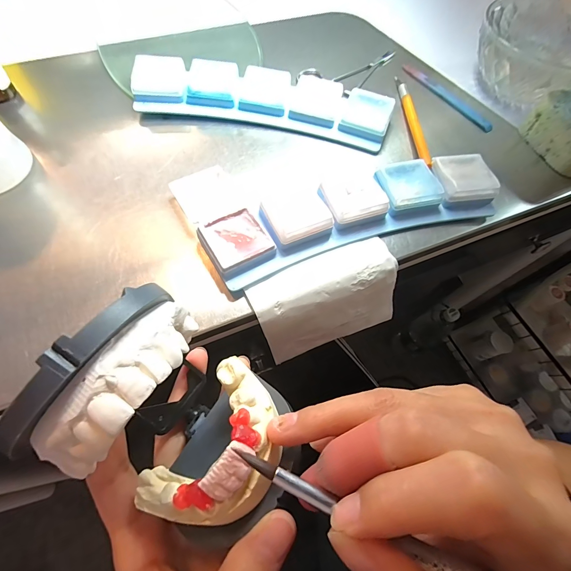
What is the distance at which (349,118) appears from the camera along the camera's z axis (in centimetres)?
27.0

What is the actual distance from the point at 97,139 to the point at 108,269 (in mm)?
131

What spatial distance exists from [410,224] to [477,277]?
0.646m

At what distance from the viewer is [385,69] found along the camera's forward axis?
32.6 centimetres

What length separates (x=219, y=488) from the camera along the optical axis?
0.351ft

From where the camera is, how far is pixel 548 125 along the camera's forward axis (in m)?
0.270

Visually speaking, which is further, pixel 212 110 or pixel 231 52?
pixel 231 52

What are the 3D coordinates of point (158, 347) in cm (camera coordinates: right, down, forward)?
(-4.1, 2.0, 9.9)

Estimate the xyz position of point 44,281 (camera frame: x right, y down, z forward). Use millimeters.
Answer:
(-158, -2, 203)

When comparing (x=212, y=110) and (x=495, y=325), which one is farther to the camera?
(x=495, y=325)

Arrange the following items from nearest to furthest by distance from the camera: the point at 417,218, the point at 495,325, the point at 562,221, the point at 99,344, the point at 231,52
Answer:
the point at 99,344 → the point at 417,218 → the point at 231,52 → the point at 562,221 → the point at 495,325

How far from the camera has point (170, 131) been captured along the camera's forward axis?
0.897 feet

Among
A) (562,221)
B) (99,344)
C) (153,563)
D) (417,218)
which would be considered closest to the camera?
(99,344)

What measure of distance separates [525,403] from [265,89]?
1.019 m

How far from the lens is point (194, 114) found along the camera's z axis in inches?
11.05

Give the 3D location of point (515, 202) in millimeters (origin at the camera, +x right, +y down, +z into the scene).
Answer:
(244, -89, 329)

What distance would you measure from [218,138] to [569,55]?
0.355 metres

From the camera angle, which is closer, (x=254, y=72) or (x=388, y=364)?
(x=254, y=72)

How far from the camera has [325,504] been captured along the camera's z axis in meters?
0.100

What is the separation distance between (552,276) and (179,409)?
877mm

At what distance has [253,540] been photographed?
112mm

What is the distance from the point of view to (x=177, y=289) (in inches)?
8.04

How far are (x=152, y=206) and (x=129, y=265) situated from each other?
0.051 metres
